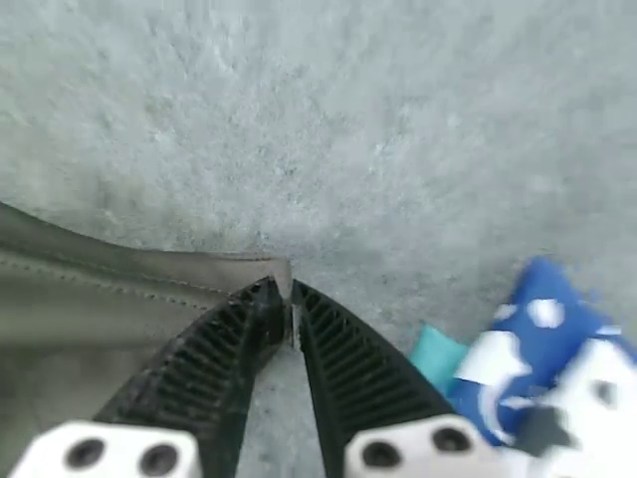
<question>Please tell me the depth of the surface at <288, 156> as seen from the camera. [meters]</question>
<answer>0.174 meters.</answer>
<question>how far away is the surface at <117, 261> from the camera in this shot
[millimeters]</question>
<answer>159 millimeters.</answer>
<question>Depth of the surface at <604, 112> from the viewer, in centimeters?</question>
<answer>19.5 centimeters.</answer>
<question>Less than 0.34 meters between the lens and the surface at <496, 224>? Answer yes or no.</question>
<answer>Yes.</answer>
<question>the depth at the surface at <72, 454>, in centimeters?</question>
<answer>7.3 centimeters.</answer>
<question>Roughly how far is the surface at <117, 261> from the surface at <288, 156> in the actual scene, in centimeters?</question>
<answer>7.2 centimeters.</answer>
